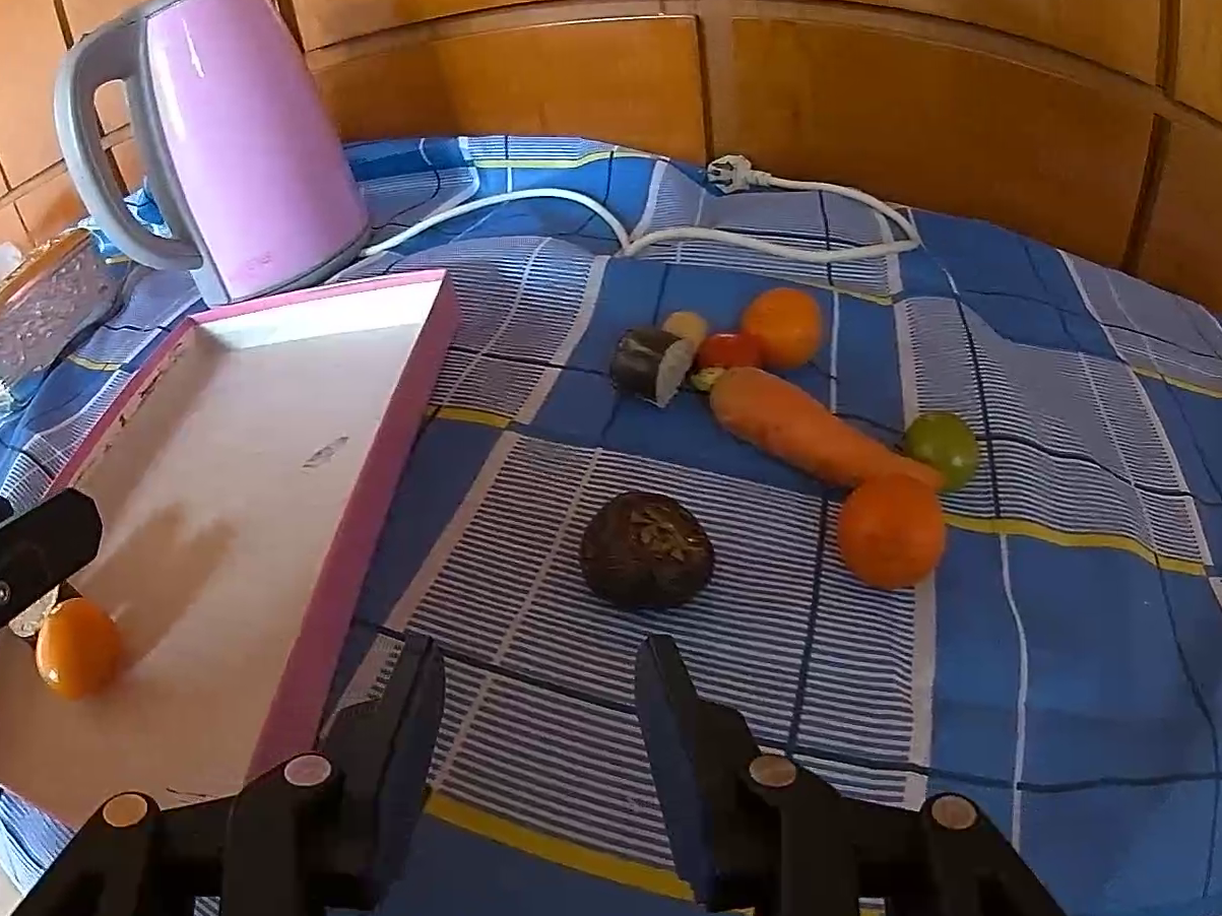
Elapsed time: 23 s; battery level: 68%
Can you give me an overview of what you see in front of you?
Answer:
I see a table covered with a blue checked cloth, with a carrot and several small fruits and vegetables spread over it. On the left are a shallow box with a pink rim and a pink electric kettle. Behind the table is a wall of brown tiles or panels, and dark gripper fingers show at the bottom.
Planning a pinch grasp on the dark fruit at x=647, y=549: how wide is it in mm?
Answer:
44 mm.
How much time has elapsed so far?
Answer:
So far, 23 seconds have elapsed.
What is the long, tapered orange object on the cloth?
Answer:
It looks like a carrot.
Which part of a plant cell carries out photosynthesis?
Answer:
The chloroplast
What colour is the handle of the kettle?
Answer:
Grey
